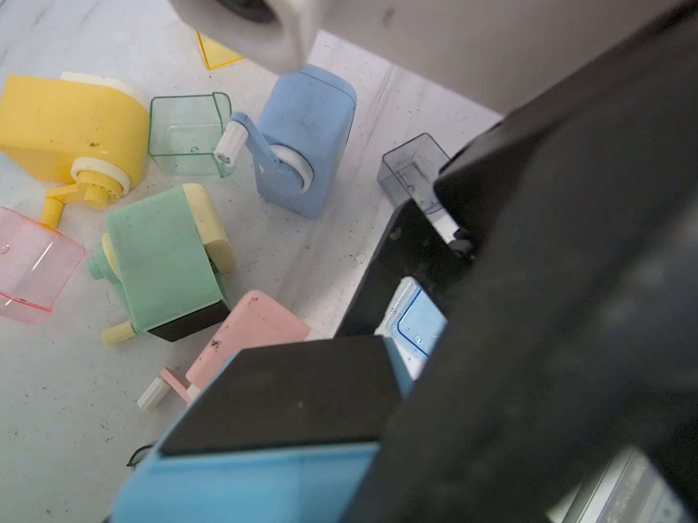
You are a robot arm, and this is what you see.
Operator: The pink sharpener at pixel (258, 323) sits on which side of the fingers, left or right?
Robot: Left
Operator: How much does the wrist need to advance for the fingertips to be even with the pink sharpener at pixel (258, 323)?
Robot: About 9cm
